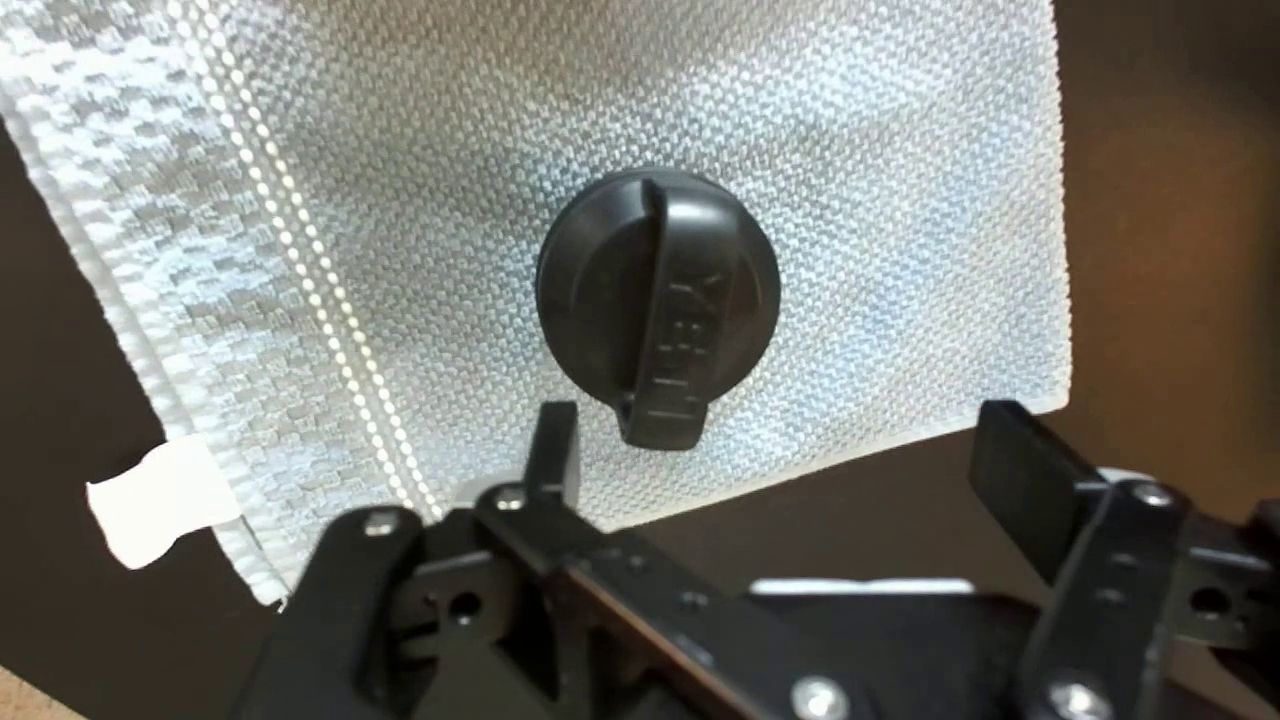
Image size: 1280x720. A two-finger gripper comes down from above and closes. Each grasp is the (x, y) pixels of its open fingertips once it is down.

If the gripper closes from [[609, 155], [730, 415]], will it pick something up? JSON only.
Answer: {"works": true}

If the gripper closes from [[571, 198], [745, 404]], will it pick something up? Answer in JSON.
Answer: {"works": true}

